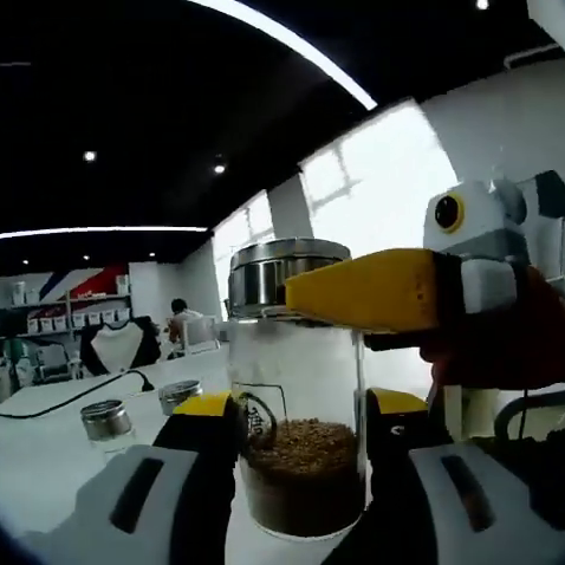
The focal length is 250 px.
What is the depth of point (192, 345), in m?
2.467
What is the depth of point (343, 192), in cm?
267.8
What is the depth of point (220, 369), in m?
0.686
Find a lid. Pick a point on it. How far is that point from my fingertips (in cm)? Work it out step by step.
Where the fingertips would meet: at (299, 378), depth ~ 12.4 cm
Lid: at (284, 248), depth ~ 8.4 cm
Forward = object depth - fingertip depth = 8.4 - 12.4 = -4.0 cm
Right of the fingertips ~ -0.4 cm
Down from the fingertips ~ -6.2 cm
Distance = sqrt(forward**2 + right**2 + down**2) = sqrt((-4.0)**2 + (-0.4)**2 + (-6.2)**2) = 7.4 cm
